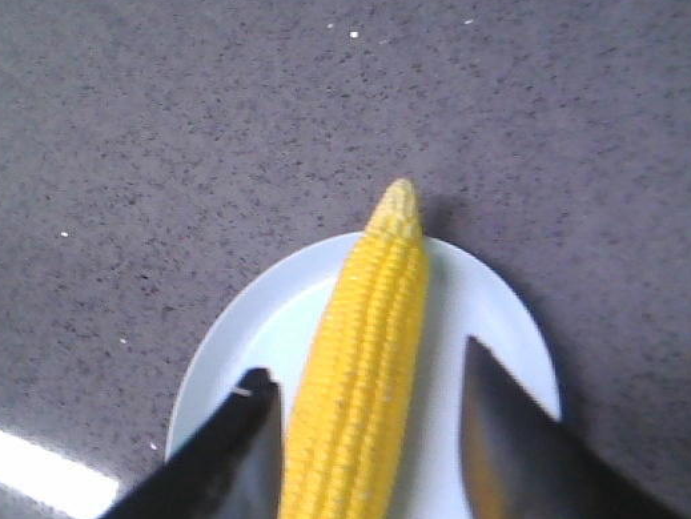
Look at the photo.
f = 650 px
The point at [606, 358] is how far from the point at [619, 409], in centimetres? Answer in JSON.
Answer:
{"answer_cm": 2}
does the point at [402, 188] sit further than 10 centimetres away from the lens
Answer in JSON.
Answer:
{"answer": true}
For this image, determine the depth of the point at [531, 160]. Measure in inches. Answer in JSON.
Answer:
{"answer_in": 13}
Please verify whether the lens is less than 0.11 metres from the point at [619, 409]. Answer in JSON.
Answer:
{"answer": false}
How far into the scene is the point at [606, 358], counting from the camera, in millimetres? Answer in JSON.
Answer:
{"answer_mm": 270}
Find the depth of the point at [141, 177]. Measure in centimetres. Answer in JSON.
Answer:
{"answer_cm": 44}
